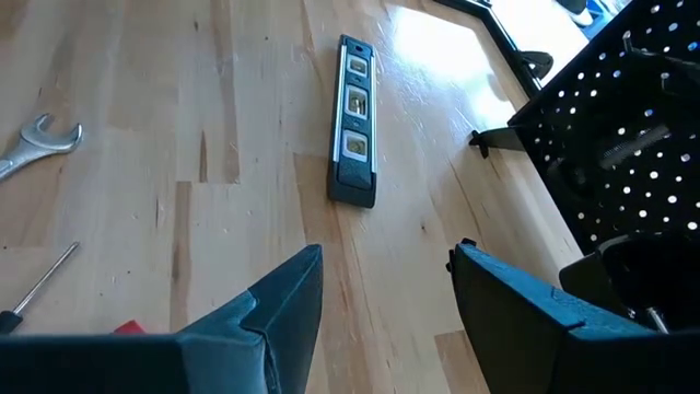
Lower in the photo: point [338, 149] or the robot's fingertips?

The robot's fingertips

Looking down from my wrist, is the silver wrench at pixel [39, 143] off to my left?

Yes

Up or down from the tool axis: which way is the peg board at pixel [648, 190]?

down

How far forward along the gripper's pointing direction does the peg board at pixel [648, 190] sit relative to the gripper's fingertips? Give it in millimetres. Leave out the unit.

202

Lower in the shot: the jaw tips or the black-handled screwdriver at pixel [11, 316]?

The black-handled screwdriver at pixel [11, 316]

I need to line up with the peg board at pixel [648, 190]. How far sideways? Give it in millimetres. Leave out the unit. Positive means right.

251

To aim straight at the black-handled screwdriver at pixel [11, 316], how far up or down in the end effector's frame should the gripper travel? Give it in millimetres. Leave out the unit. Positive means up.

-55

